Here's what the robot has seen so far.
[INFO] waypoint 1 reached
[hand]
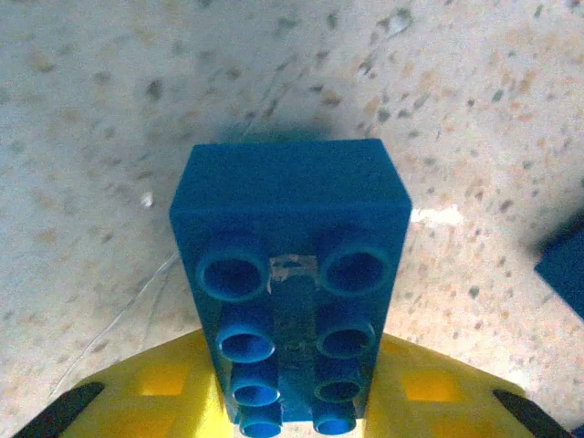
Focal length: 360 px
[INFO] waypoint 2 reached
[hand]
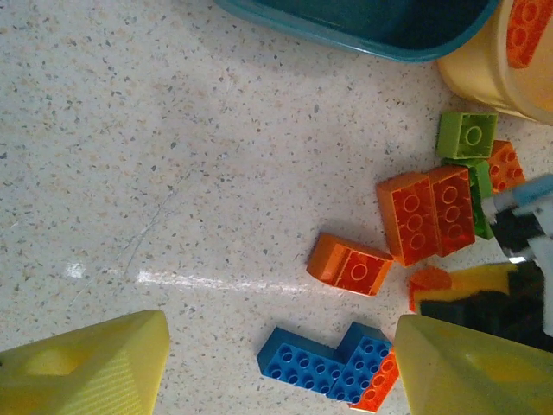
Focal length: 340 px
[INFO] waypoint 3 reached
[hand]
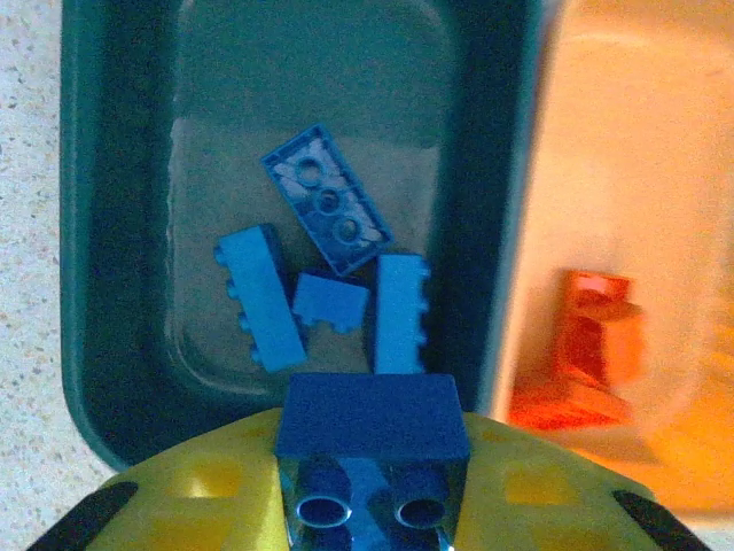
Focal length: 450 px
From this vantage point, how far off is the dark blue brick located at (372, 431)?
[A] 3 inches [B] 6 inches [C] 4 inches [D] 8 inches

[A] 3 inches

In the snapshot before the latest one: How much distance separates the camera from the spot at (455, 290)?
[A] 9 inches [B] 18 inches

[A] 9 inches

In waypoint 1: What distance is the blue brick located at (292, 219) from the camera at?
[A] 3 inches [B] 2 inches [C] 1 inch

[B] 2 inches

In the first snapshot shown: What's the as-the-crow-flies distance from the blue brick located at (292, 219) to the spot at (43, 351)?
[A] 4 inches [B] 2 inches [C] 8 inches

[A] 4 inches

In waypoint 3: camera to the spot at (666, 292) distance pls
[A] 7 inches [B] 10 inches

[B] 10 inches

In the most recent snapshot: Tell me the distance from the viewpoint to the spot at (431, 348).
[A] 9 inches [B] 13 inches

[A] 9 inches

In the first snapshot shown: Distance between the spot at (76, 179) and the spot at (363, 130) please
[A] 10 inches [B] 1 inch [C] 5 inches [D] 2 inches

[D] 2 inches

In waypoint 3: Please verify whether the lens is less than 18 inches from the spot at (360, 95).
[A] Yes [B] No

[A] Yes

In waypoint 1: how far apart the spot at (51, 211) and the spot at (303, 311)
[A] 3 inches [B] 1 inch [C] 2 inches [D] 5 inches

[C] 2 inches

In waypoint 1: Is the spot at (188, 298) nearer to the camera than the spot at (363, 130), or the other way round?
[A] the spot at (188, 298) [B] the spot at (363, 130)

[B] the spot at (363, 130)

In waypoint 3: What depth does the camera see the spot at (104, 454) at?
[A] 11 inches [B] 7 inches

[B] 7 inches

